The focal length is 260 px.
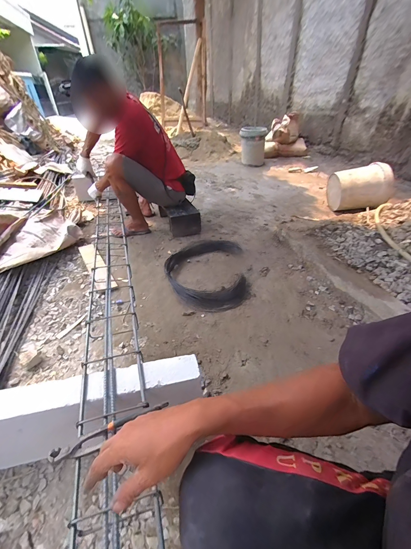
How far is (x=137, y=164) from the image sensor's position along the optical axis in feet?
4.901

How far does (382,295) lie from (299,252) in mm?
468

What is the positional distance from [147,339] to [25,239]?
3.374 feet

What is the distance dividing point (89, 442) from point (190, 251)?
1069 mm

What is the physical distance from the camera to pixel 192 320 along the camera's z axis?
1.045 meters

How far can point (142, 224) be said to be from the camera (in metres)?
1.774

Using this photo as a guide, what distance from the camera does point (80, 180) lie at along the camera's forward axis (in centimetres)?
252.4

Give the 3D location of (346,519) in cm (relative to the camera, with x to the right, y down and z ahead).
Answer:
(15.7, 27.3, 28.5)

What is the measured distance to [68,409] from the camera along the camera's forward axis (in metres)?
0.552

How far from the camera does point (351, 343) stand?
32.1 cm

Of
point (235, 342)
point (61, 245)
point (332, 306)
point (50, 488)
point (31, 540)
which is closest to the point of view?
point (31, 540)

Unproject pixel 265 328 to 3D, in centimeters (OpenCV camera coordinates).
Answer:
(23.3, 21.0, 99.4)

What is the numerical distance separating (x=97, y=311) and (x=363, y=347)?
1081 millimetres

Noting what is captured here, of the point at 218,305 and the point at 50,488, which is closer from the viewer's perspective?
the point at 50,488

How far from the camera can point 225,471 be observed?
0.942ft

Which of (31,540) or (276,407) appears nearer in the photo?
(276,407)

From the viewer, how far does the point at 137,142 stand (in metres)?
1.542

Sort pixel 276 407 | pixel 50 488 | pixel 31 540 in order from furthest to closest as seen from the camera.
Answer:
pixel 50 488
pixel 31 540
pixel 276 407

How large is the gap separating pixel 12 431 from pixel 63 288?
0.796 metres

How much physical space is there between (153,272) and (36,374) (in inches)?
26.18

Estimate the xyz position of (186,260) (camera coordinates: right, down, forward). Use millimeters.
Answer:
(-103, -78, 1411)

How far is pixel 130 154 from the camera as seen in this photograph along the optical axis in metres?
1.564

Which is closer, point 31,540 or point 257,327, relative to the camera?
point 31,540
